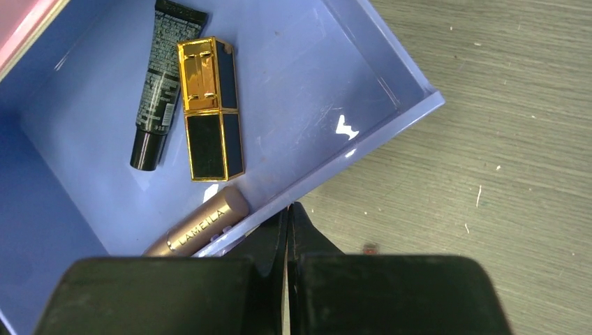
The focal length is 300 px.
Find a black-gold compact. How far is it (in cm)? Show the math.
Location: (206, 54)
Endpoints: (204, 38), (217, 180)
Size in the image = sqrt((217 - 204)^2 + (180 - 38)^2) = 143 px
True size: about 7.4 cm
Distance = focal length * true size / size in the image = 300 * 7.4 / 143 = 15.5 cm
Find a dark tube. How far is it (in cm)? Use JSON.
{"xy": [179, 21], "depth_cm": 16.6}
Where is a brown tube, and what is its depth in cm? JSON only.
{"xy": [223, 211], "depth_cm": 16.8}
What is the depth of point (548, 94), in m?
0.207
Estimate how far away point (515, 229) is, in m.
0.223
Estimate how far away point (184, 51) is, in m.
0.157
